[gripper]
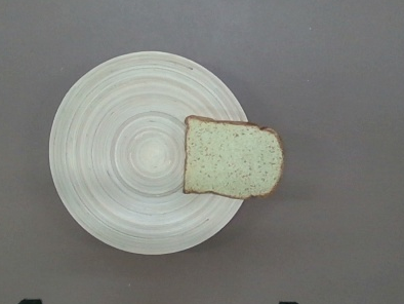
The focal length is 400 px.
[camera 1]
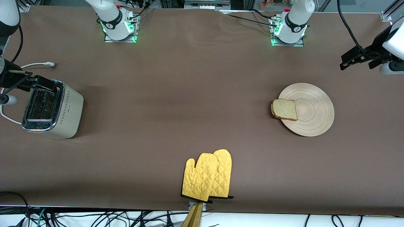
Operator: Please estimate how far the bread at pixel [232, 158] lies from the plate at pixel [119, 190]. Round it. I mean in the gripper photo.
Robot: ~18 cm
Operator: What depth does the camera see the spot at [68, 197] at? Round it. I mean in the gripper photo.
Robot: ~59 cm
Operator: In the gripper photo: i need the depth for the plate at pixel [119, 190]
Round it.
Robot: ~61 cm
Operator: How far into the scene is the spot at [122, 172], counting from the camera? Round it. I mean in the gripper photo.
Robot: ~61 cm
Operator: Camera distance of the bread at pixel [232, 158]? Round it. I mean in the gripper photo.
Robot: ~57 cm
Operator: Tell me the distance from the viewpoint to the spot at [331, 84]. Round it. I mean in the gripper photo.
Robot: ~60 cm
